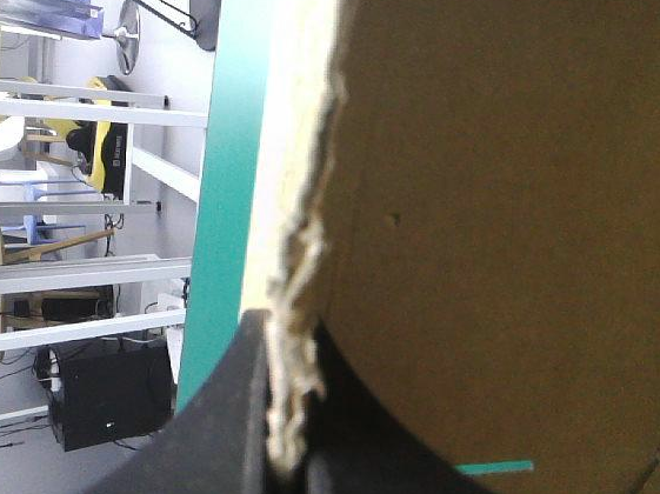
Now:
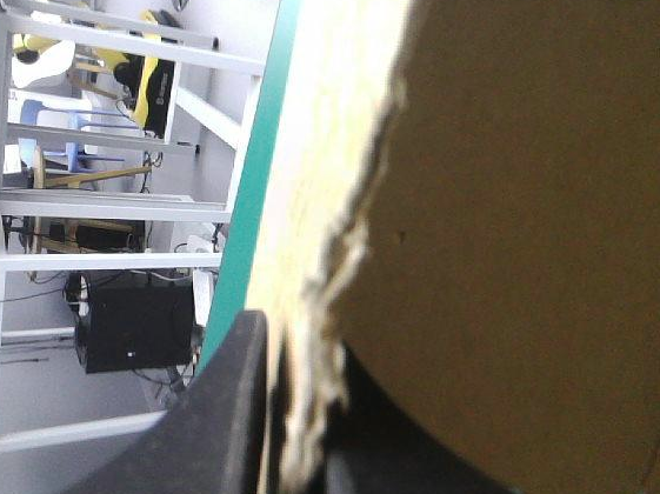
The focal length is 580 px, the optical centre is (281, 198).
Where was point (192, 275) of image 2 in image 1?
[165, 335]
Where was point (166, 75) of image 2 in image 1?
[120, 137]
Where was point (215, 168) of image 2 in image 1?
[179, 223]
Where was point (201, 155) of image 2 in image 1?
[163, 212]
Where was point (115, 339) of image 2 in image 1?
[92, 411]
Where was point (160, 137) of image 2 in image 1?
[119, 198]
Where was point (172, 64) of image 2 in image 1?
[124, 125]
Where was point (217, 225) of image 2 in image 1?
[185, 279]
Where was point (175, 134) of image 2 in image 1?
[135, 194]
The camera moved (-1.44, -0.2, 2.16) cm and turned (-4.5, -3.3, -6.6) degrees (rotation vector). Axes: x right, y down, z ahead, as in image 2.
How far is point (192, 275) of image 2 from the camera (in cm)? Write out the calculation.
In image 1: (165, 335)
Lens distortion: small
With the camera's turn undone = (165, 335) rotated by (4.5, 3.3, 6.6) degrees = (189, 275)
Shift in x = 189 - 192 = -3 px, too small to triangulate
Depth by eye ≈ 243.9 cm
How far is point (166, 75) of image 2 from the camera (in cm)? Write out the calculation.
In image 1: (120, 137)
Lens distortion: small
With the camera's turn undone = (120, 137) rotated by (4.5, 3.3, 6.6) degrees = (164, 75)
Shift in x = 164 - 166 = -2 px, too small to triangulate
Depth by eye ≈ 320.9 cm
